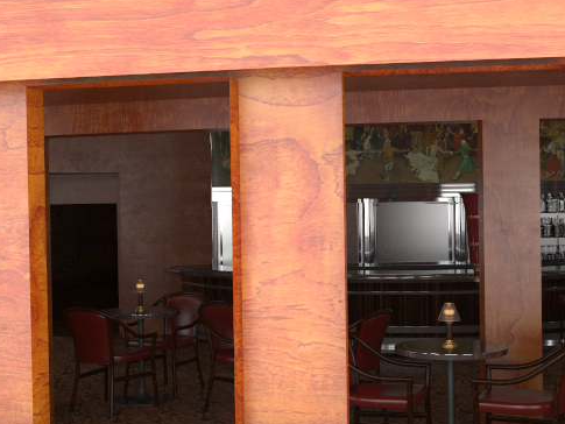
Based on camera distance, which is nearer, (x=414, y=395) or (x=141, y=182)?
(x=414, y=395)

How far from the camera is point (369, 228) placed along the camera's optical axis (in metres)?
15.9

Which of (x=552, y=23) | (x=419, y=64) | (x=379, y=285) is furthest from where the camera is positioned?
(x=379, y=285)

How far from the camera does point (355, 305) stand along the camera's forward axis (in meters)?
13.2

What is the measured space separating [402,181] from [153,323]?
4375 millimetres

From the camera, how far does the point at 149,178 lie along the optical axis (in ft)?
50.3

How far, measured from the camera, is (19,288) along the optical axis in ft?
14.1

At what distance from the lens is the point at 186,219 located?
15464 mm

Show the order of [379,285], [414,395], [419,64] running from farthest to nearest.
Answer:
[379,285], [414,395], [419,64]

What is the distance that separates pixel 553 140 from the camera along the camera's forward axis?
16.2 metres

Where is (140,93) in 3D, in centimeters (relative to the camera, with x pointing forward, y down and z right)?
(631, -73, -87)

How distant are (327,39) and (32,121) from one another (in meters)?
1.25

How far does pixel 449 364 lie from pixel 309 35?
2.79 metres

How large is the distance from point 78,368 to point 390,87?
3285 mm

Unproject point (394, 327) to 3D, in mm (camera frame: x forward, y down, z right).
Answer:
(13140, 1467, 1410)

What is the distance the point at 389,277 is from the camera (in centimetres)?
1283

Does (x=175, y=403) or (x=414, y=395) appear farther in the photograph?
(x=175, y=403)

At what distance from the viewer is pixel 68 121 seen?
6.93 metres

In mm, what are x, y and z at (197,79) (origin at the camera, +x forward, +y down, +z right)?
(4020, -515, -332)

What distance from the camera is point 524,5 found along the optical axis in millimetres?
3747

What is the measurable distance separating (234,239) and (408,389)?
222cm

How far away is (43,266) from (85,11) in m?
1.06

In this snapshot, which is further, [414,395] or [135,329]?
[135,329]
